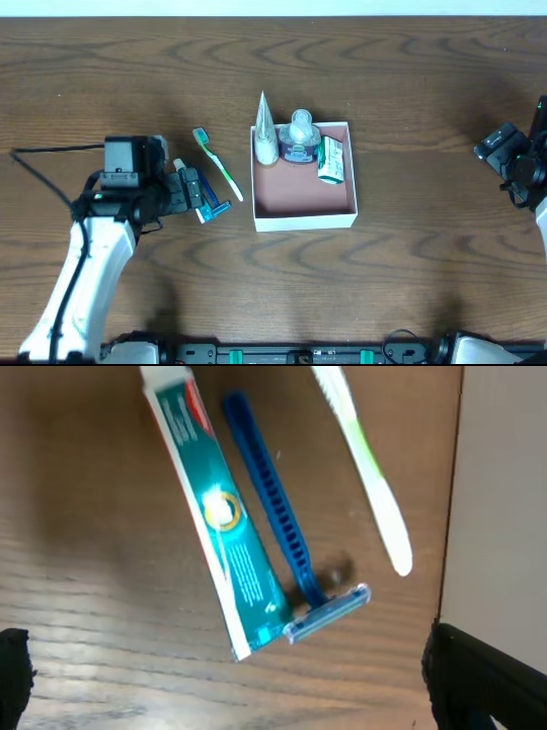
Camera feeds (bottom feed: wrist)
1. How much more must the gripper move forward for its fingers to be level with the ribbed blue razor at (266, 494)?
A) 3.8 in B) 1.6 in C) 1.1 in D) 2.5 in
A) 3.8 in
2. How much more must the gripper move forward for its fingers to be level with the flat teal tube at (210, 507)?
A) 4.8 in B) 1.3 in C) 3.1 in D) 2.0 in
C) 3.1 in
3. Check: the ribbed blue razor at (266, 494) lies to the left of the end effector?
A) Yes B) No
B) No
